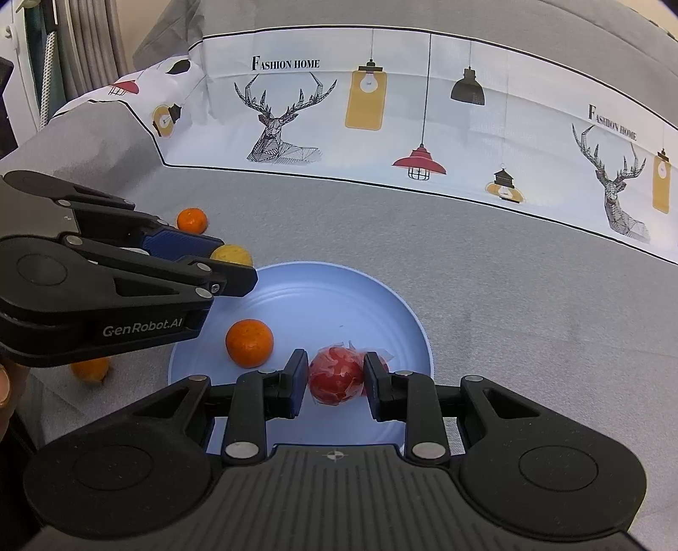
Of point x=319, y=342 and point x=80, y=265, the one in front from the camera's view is point x=80, y=265.
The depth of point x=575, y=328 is twenty-six centimetres.
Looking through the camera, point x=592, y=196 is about forty centimetres away.
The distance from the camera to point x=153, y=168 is forty-five centimetres.
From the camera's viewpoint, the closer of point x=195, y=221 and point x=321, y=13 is point x=195, y=221.
